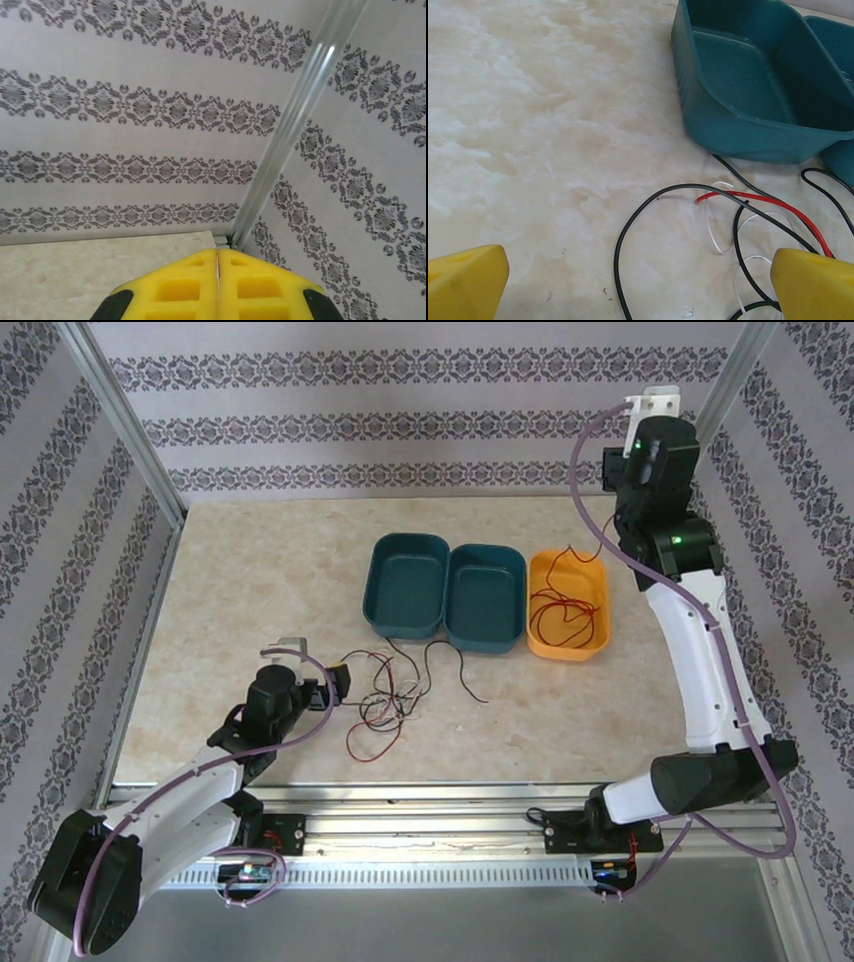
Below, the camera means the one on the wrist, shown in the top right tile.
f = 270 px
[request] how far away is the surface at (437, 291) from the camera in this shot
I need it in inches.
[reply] ~2.5 in
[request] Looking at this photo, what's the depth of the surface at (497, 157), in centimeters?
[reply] ~19.9 cm
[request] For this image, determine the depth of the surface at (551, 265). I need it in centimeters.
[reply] ~16.7 cm
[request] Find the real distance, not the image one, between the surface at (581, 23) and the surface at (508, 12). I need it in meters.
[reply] ~0.081 m
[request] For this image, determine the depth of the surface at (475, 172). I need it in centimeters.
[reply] ~18.8 cm
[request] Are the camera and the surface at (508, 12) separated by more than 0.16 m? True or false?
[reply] true
